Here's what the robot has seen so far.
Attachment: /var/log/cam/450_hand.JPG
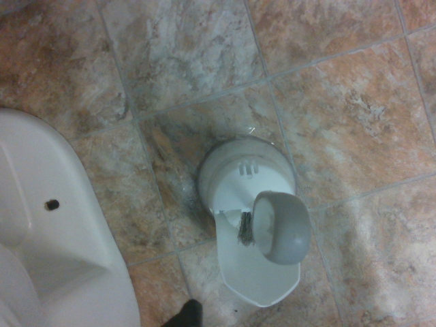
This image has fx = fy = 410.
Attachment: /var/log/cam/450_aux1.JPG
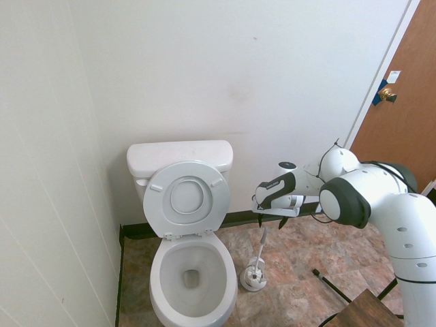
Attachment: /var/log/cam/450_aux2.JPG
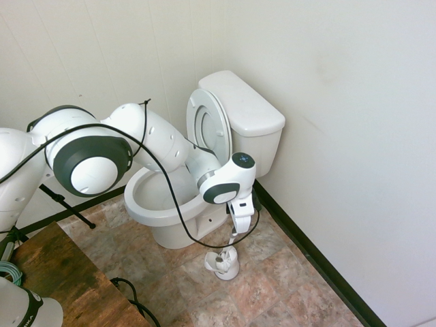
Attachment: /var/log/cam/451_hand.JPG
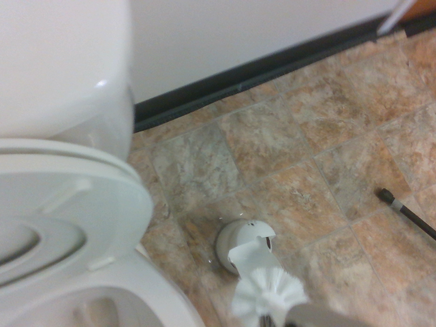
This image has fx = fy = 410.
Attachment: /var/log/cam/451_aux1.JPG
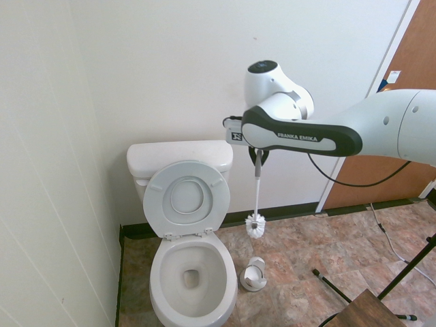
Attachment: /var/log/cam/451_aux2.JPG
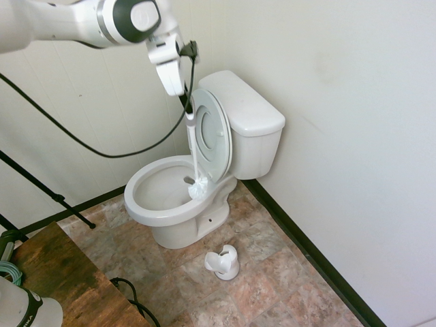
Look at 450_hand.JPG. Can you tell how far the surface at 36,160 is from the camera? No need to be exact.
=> 584 millimetres
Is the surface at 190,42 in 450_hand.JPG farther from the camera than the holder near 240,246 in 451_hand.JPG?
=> no
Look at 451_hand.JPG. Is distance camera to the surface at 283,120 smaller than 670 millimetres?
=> no
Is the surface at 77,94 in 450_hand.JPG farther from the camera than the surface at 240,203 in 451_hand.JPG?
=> no
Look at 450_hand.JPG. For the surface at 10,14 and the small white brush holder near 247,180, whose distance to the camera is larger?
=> the surface at 10,14
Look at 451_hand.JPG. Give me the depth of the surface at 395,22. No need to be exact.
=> 1178 millimetres
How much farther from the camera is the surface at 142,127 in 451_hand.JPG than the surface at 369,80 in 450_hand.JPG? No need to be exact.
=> 505 millimetres
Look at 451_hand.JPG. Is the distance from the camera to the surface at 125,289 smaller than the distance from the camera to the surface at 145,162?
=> yes
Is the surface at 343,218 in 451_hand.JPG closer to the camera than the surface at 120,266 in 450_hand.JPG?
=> no
